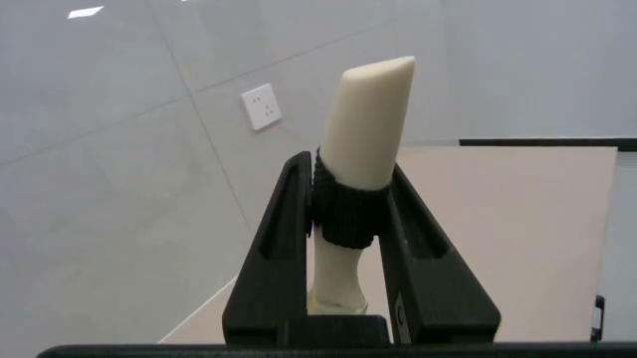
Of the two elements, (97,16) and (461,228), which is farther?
(461,228)

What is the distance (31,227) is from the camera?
45.6 centimetres

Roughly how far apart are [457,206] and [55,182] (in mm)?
729

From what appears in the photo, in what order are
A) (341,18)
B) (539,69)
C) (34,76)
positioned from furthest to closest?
(539,69) → (341,18) → (34,76)

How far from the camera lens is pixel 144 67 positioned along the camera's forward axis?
21.27 inches

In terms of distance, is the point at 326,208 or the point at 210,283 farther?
the point at 210,283

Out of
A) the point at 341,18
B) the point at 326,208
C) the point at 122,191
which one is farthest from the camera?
the point at 341,18

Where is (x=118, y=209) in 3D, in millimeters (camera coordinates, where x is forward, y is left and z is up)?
(533, 324, -39)

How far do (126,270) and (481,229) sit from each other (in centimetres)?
64.3

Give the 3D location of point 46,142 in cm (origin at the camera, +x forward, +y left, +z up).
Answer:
(45.9, 38.2, 6.1)

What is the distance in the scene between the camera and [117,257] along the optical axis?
0.54 metres

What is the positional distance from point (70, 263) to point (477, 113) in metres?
1.71

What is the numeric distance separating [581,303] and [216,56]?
0.71m

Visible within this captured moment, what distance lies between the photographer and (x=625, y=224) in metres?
1.34

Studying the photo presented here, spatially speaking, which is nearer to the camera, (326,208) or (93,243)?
(326,208)

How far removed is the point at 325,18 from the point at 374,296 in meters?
0.68

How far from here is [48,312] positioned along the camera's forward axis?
0.48 meters

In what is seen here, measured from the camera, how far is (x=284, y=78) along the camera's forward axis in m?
0.74

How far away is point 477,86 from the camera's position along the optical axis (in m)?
1.56

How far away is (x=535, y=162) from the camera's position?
778 mm

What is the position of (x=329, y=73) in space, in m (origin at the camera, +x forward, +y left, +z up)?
(0.852, -0.035, 0.294)

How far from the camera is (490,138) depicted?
1681 millimetres

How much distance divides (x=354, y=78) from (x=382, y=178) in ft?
0.10
